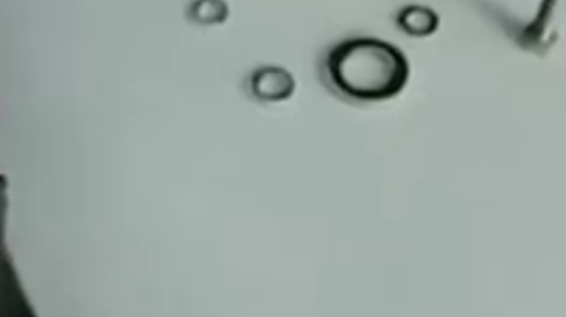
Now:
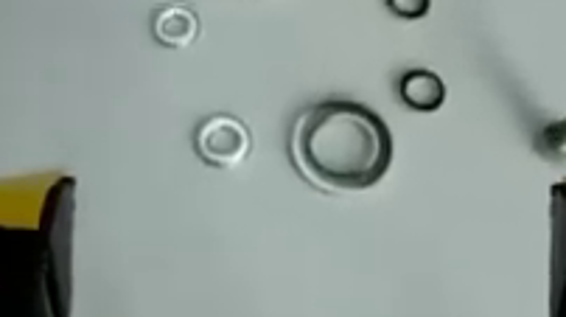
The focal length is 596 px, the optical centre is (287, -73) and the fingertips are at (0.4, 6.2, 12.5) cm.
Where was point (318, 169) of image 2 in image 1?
[350, 90]
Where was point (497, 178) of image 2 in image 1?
[494, 72]
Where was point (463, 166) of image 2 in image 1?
[465, 69]
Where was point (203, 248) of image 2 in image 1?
[272, 166]
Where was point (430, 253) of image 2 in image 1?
[456, 135]
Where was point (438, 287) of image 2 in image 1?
[470, 158]
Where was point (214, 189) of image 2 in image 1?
[270, 120]
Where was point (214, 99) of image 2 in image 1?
[256, 56]
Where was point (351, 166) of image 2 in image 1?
[376, 83]
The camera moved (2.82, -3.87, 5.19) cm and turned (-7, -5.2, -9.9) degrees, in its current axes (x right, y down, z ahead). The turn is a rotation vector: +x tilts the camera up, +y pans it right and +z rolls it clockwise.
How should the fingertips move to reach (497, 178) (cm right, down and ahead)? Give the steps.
Same point in image 1: (494, 72)
Lens distortion: too large to triangulate
Estimated depth ≈ 18.7 cm
Right of the camera ≈ 7.4 cm
Down from the camera ≈ 8.8 cm
Offset = (right, down, depth) − fingertips = (7.4, 8.8, 18.7) − (0.4, 6.2, 12.5) = (7.0, 2.6, 6.2) cm
Between the fingers? no
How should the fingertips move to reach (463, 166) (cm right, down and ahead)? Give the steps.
Same point in image 1: (465, 69)
Lens distortion: too large to triangulate
Estimated depth ≈ 19.0 cm
Right of the camera ≈ 6.1 cm
Down from the camera ≈ 8.3 cm
Offset = (right, down, depth) − fingertips = (6.1, 8.3, 19.0) − (0.4, 6.2, 12.5) = (5.7, 2.1, 6.5) cm
Between the fingers? no
